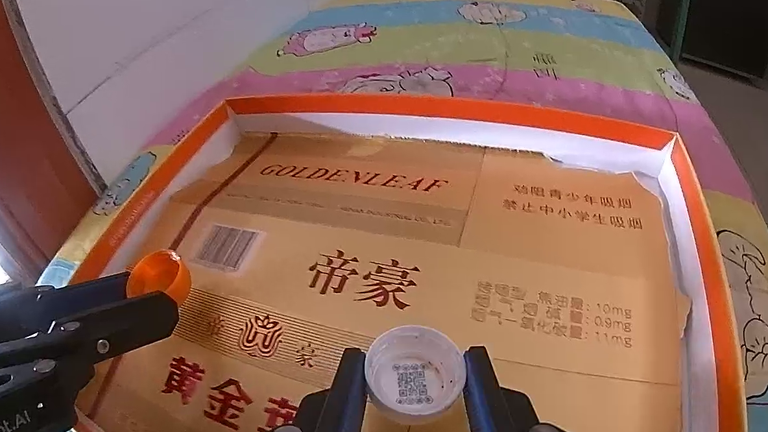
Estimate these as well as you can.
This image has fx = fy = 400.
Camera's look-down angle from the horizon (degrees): 44
